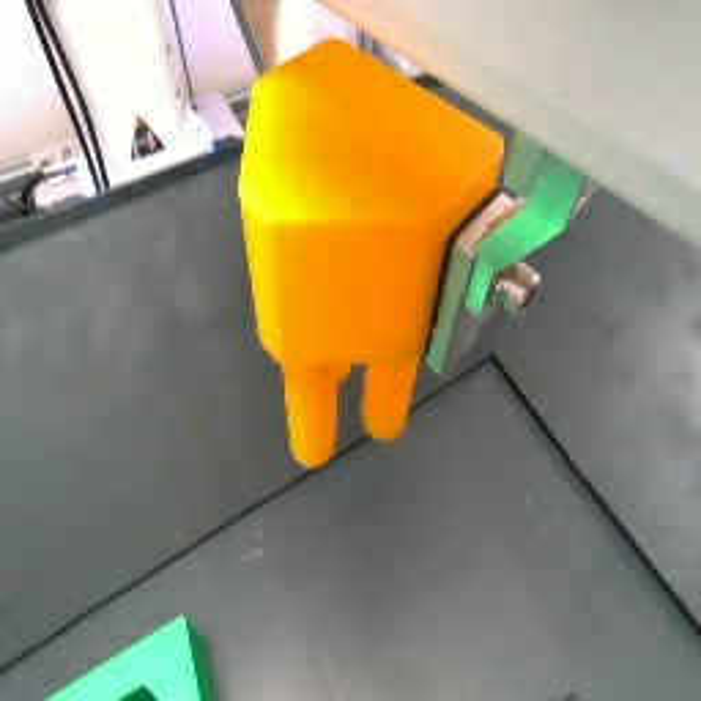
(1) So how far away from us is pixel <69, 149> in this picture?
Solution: 651 mm
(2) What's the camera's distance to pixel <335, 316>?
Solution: 115 mm
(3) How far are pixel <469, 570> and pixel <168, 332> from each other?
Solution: 280 mm
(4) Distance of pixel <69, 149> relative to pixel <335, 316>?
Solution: 716 mm
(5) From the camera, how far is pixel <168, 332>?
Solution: 334 mm
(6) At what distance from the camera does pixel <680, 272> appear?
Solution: 312 mm
